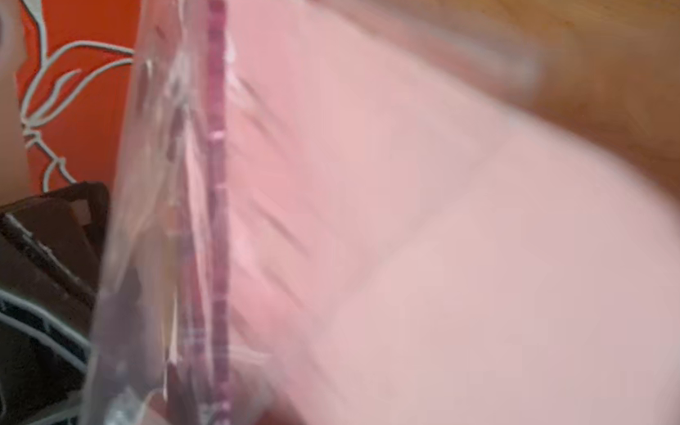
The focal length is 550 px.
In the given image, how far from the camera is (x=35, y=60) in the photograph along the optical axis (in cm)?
49.7

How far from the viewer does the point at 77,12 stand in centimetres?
49.0

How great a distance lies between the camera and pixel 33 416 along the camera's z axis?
0.438 feet

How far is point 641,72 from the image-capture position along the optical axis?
0.985 feet

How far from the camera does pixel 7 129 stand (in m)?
0.144

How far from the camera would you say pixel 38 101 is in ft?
1.710

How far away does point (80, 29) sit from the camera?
1.640 ft

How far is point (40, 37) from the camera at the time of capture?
0.487 metres
